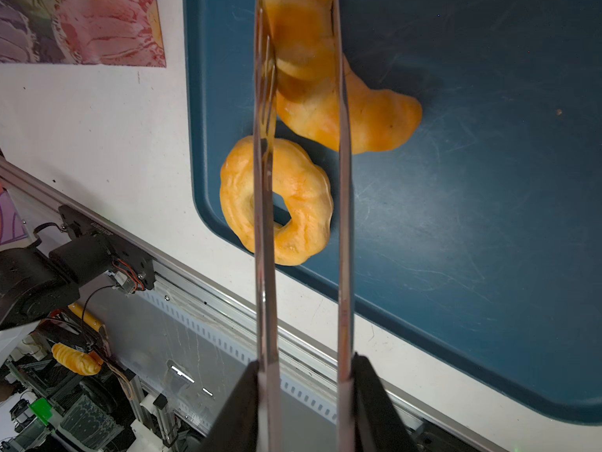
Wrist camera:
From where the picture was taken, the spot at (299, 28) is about 13.8 cm away.
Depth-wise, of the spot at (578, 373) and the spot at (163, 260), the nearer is the spot at (578, 373).
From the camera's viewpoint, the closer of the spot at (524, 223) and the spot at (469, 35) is the spot at (469, 35).
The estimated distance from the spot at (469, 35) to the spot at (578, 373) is 23.2 cm.
